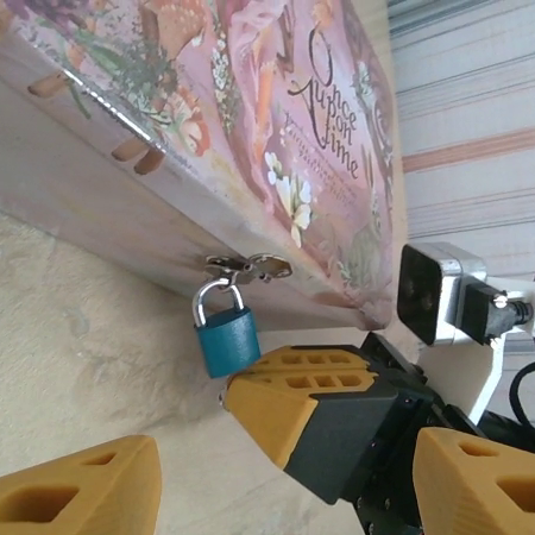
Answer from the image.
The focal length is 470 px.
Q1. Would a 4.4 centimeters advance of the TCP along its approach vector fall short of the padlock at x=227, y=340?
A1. Yes.

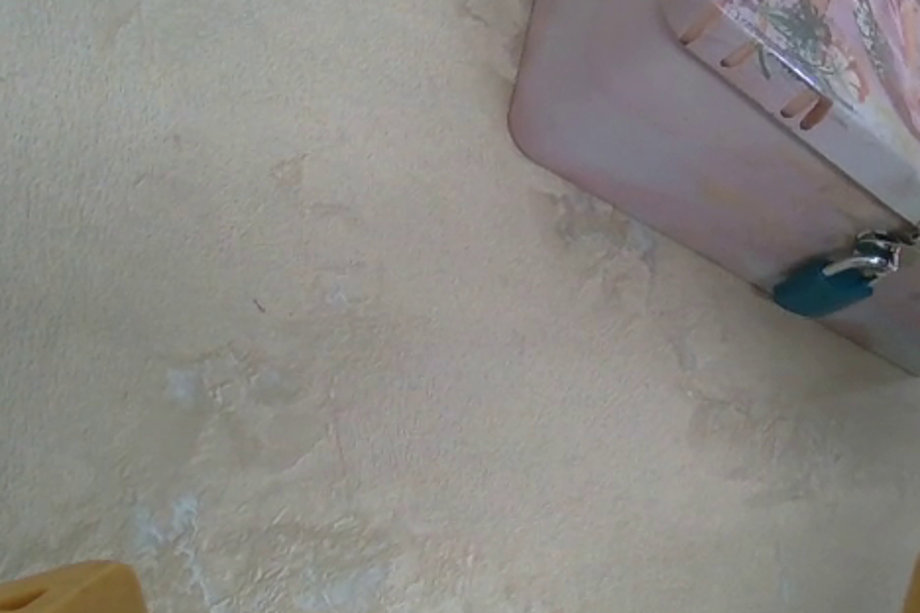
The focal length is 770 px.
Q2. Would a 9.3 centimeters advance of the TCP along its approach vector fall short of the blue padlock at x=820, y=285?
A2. Yes.

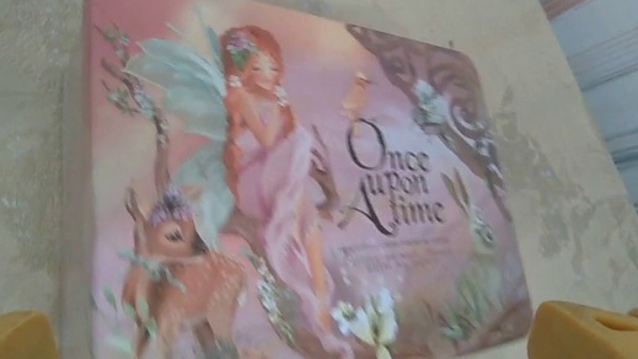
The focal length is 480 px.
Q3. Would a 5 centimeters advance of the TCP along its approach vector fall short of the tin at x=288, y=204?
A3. Yes.

